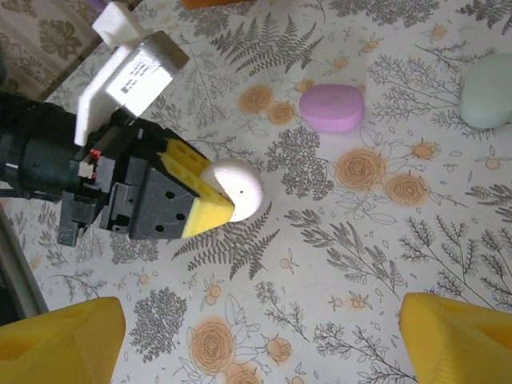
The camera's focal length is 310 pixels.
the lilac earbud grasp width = 5.7 centimeters
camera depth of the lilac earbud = 27.8 centimeters
